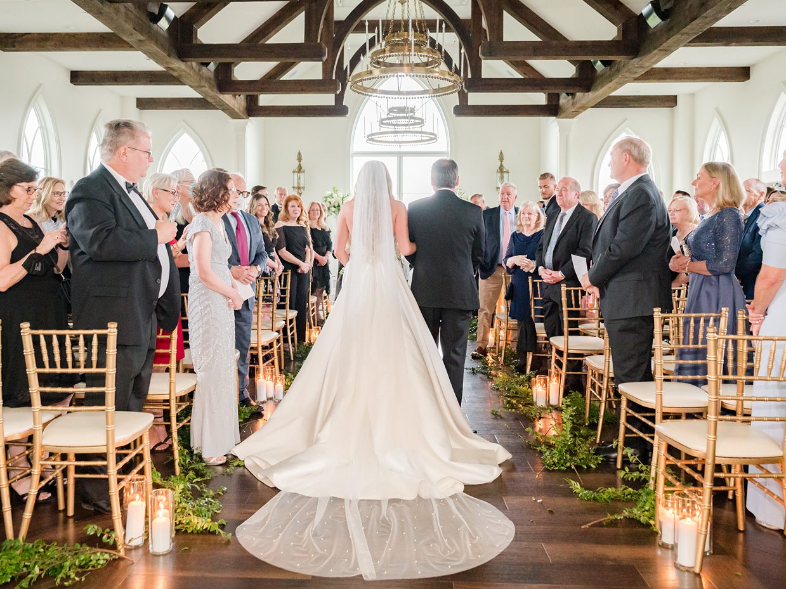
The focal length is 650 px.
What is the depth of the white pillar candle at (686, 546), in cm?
269.7
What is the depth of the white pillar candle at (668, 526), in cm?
288.7
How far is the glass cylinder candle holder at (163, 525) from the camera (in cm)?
281.8
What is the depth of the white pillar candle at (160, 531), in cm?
281.1
